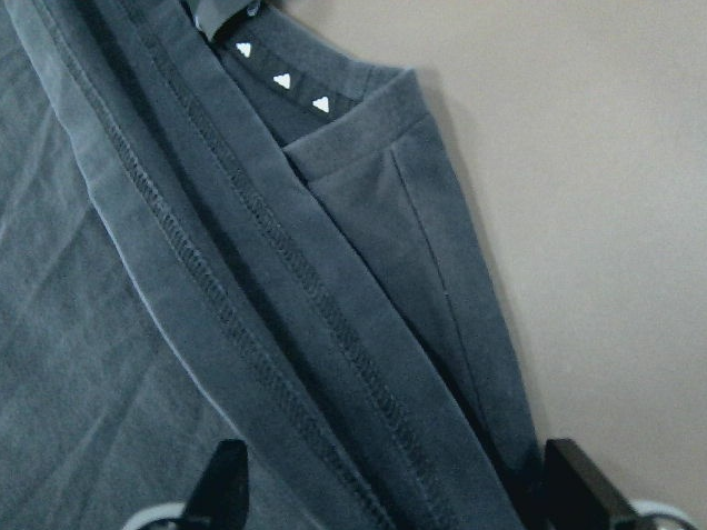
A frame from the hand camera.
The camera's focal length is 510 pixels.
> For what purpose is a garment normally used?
Being worn on the body.
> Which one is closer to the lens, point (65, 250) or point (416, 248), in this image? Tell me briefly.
Between point (65, 250) and point (416, 248), the lens is nearest to point (416, 248).
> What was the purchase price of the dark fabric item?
Cannot be determined from the photo.
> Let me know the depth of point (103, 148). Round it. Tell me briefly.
Looking through the camera, point (103, 148) is about 7 in away.
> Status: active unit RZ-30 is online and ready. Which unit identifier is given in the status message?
The unit identifier given is RZ-30.
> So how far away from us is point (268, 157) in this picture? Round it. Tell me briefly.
Point (268, 157) is at a depth of 7 in.
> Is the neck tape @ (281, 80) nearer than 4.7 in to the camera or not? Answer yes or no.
No
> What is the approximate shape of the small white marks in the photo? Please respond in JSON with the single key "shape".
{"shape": "triangle"}
